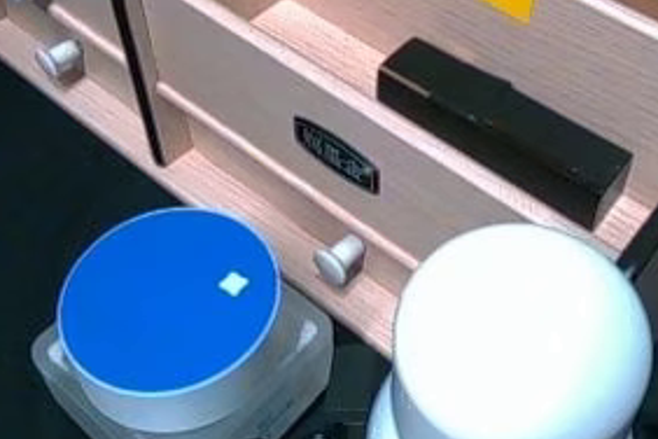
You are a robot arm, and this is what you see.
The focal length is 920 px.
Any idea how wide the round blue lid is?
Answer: I'd say 5.3 cm.
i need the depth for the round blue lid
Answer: Estimated at 22.6 cm.
